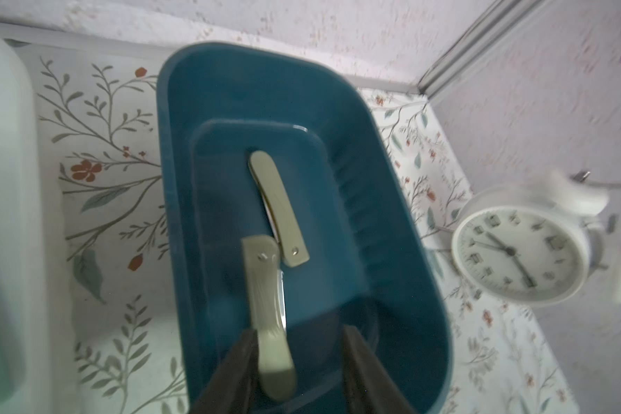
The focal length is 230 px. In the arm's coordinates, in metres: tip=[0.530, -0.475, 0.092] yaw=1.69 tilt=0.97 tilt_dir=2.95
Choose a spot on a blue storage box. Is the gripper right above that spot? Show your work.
Blue storage box: at (348, 120)
Where the gripper would land: (259, 334)
Offset right in the picture ≈ 0.058 m
Offset up in the picture ≈ 0.161 m
Picture right, in the arm's axes = (cos(yaw), sin(yaw)) = (cos(1.69), sin(1.69)) = (-0.119, 0.993)
Picture up, in the arm's axes = (-sin(yaw), cos(yaw)) = (-0.993, -0.119)
Move = offset right × picture right + offset up × picture up = 0.058 × (-0.119, 0.993) + 0.161 × (-0.993, -0.119) = (-0.167, 0.038) m
New position = tip + move = (0.530, -0.475) + (-0.167, 0.038) = (0.363, -0.437) m
Distance to move = √((-0.167)² + 0.038²) = 0.171 m
Lined up (within 0.02 m)? 0.171 ≥ 0.02, so no
